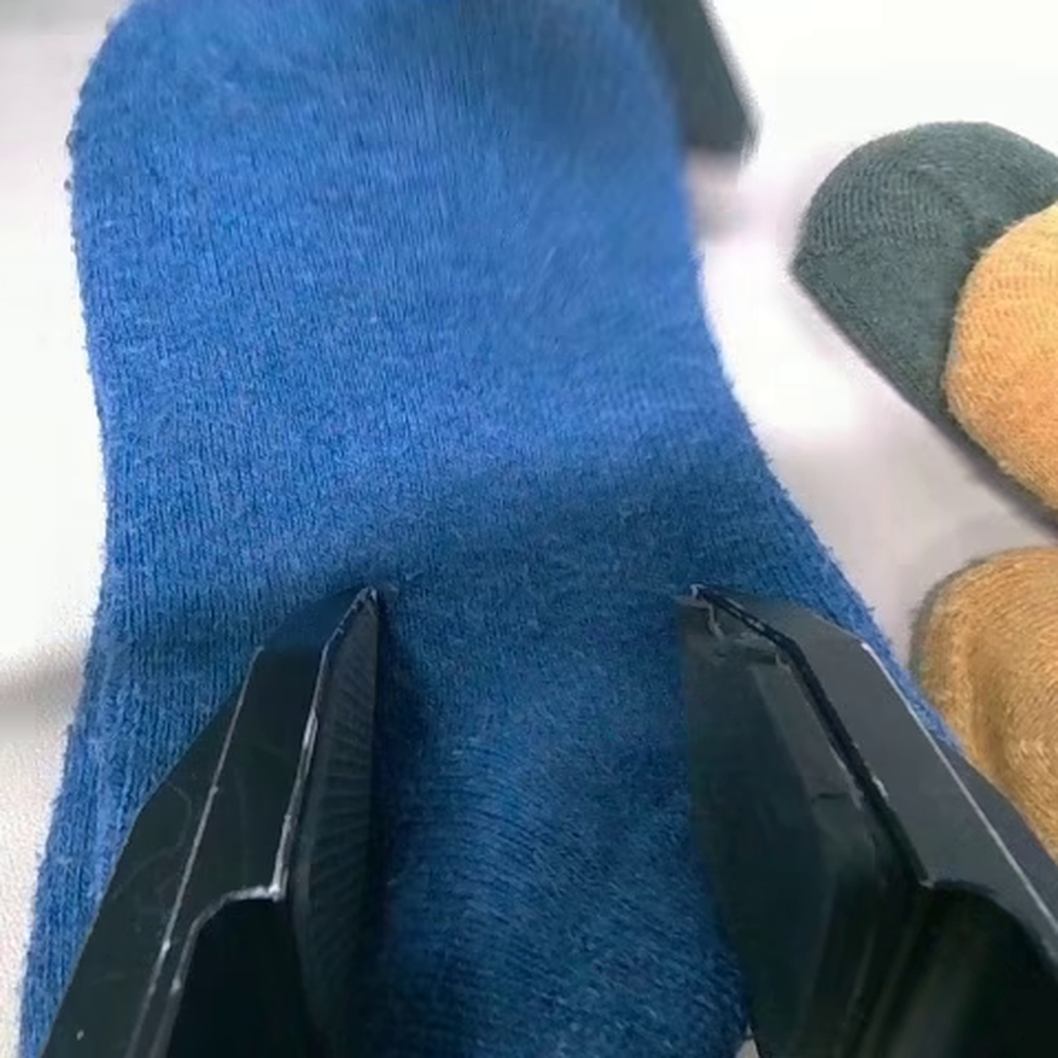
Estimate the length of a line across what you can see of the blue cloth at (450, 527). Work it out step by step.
Physical size ≈ 8.4 cm
Opposite edges: (108, 524), (809, 532)
Size in the image = √((809 - 108)² + (532 - 524)²) = 701 px
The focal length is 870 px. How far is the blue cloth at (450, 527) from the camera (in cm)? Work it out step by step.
Distance = focal length × physical size / size in the image = 870 × 8.4 / 701 = 10.4 cm
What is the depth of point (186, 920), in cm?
5.7
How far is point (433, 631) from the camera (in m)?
0.10
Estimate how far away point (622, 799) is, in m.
0.09
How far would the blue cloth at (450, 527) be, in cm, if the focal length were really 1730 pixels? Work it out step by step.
Distance = focal length × physical size / size in the image = 1730 × 8.4 / 701 = 20.7 cm
